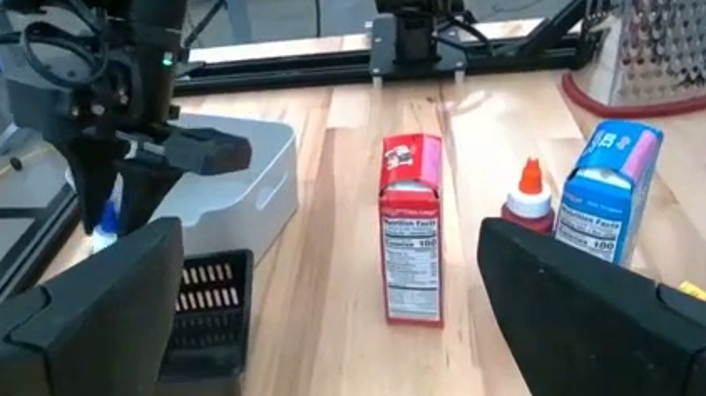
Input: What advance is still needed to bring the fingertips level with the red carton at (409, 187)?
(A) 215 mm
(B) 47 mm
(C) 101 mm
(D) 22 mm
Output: A
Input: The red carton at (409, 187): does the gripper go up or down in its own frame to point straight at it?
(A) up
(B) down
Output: B
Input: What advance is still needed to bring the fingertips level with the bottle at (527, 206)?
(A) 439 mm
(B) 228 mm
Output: B
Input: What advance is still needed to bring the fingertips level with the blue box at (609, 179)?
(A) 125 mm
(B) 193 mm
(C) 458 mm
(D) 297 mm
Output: B
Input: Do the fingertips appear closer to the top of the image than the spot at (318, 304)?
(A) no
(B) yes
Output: B
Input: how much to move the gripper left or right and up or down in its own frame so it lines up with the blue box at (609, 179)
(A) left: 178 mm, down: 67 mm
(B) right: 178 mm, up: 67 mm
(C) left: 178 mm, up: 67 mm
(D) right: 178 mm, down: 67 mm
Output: D
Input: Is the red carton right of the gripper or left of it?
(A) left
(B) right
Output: B
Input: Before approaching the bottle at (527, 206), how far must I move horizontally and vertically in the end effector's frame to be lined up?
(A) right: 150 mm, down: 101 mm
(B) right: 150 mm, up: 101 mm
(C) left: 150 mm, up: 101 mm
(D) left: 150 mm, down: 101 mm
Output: A
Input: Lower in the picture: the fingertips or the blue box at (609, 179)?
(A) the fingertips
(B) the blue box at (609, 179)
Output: A
